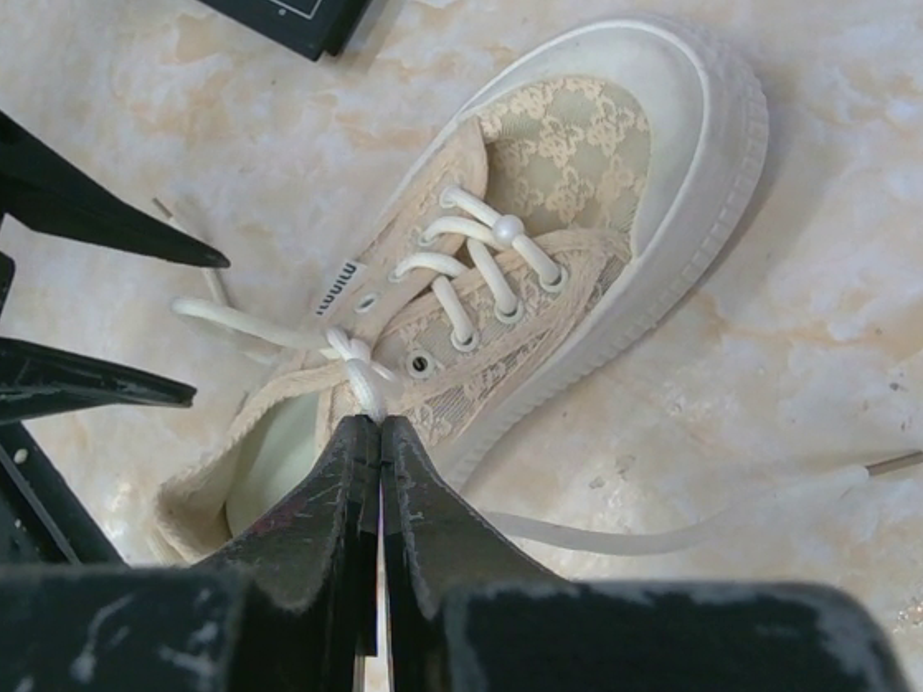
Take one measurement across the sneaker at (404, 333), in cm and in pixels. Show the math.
Physical size ≈ 23.1 cm
Endpoints: (157, 509), (757, 85)
Size in the image = √((757 − 157)² + (509 − 85)²) = 735 px
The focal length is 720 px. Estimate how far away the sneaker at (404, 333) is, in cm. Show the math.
Distance from the camera = focal length × physical size ÷ size in the image = 720 × 23.1 ÷ 735 = 22.6 cm
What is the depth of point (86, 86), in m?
0.428
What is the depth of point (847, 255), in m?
0.220
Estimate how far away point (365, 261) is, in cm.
24.3
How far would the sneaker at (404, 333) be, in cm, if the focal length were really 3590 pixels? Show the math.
Distance from the camera = focal length × physical size ÷ size in the image = 3590 × 23.1 ÷ 735 = 112.8 cm
